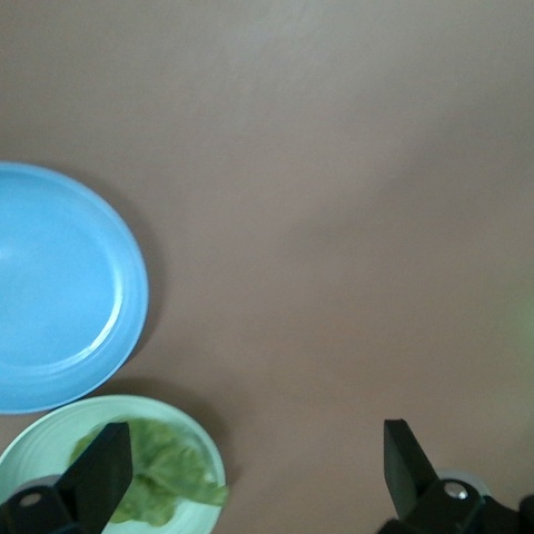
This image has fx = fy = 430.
my fingertips and the lettuce at (161, 473), less than 10 cm apart? Yes or no?

no

